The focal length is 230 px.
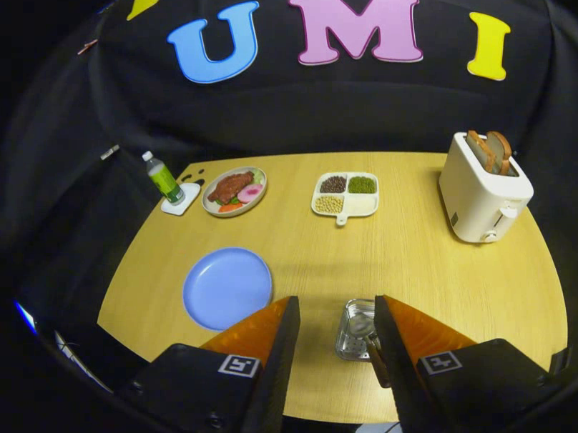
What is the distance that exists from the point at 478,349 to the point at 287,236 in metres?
0.468

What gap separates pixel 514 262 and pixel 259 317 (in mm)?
497

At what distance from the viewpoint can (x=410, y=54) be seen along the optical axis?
1.394 ft

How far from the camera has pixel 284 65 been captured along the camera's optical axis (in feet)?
1.806

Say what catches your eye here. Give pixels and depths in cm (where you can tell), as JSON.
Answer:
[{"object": "wire cutlery holder", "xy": [354, 330]}, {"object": "blue plate", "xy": [226, 288], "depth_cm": 44.4}, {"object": "slim brownish handle", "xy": [376, 363]}]

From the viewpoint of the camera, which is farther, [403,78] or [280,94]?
[280,94]

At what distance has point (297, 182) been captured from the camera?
25.71 inches

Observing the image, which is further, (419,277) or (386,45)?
(386,45)

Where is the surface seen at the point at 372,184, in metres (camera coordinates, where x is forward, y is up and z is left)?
(0.554, 0.092, -0.206)

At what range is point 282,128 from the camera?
74.2cm

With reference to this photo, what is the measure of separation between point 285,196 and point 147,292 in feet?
1.555

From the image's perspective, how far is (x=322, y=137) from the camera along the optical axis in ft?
2.426

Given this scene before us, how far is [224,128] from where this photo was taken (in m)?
0.788

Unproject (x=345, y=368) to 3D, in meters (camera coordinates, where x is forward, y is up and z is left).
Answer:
(0.285, -0.273, -0.072)

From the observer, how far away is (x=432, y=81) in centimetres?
47.2

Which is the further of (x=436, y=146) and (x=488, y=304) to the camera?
(x=436, y=146)

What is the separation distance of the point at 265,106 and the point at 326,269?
0.598 metres

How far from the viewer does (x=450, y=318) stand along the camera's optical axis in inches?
11.27
